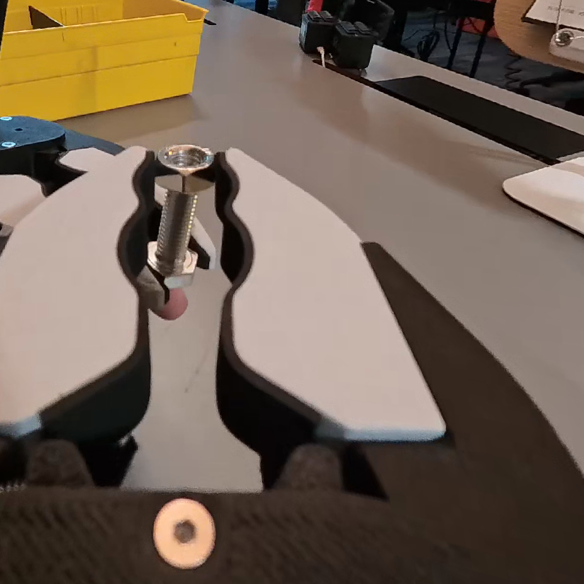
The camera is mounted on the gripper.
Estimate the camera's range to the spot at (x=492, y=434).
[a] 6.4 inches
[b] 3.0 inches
[b] 3.0 inches
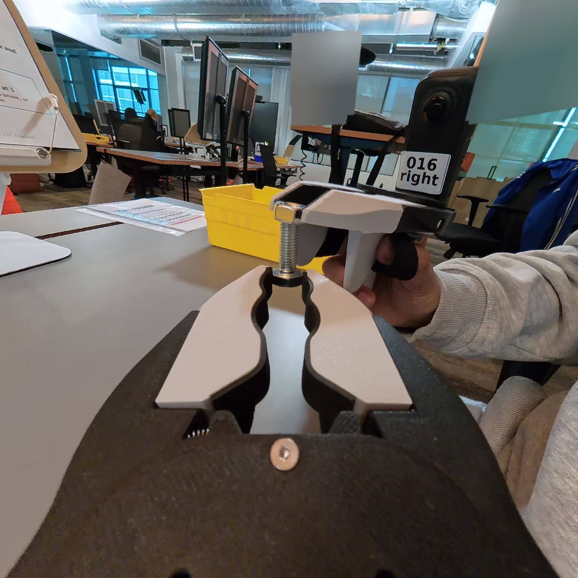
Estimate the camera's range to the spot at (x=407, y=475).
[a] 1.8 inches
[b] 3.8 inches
[a] 1.8 inches
